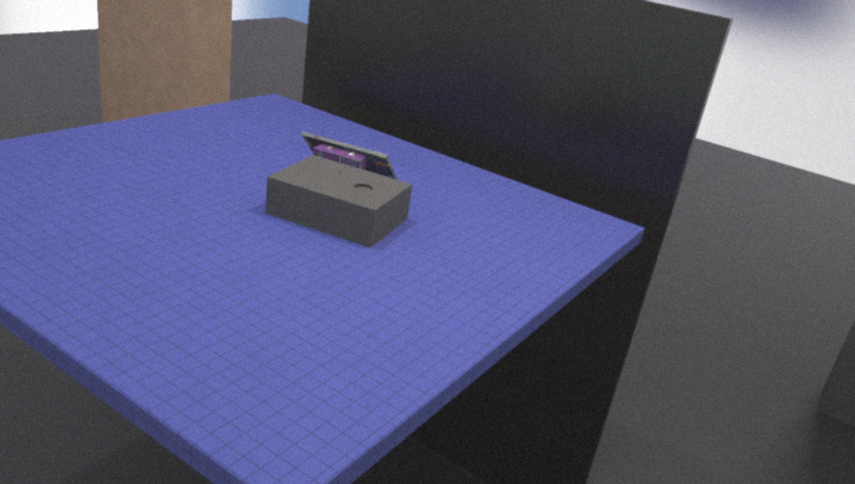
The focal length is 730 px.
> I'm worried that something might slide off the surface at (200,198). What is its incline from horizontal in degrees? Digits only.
0
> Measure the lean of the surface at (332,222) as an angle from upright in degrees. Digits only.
0
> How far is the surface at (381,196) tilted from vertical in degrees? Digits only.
90
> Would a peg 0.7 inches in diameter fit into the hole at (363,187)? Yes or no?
Yes
